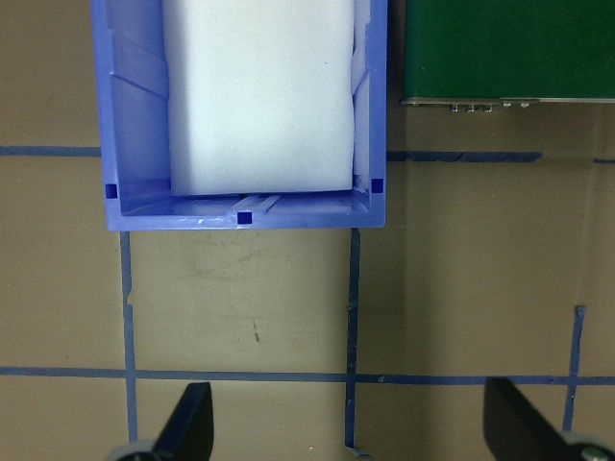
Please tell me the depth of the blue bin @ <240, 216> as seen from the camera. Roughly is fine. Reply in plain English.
It's 32 cm away.
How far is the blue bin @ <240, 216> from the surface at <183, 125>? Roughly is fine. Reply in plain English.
Somewhere around 14 cm.
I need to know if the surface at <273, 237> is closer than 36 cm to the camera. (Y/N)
N
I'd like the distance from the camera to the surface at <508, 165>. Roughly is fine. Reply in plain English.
45 cm from the camera.
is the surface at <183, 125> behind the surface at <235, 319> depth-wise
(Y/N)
N
